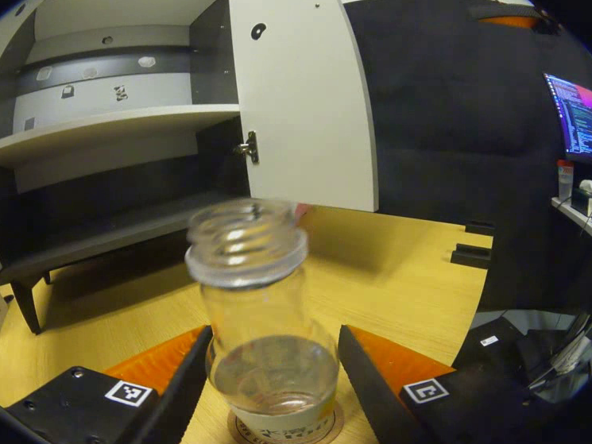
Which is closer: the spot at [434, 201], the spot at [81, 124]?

spot at [81, 124]

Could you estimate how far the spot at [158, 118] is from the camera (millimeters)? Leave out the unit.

325

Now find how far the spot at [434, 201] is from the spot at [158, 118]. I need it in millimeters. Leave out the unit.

1157

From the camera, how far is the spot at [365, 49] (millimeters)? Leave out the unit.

844

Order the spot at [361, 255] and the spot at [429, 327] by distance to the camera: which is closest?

spot at [429, 327]

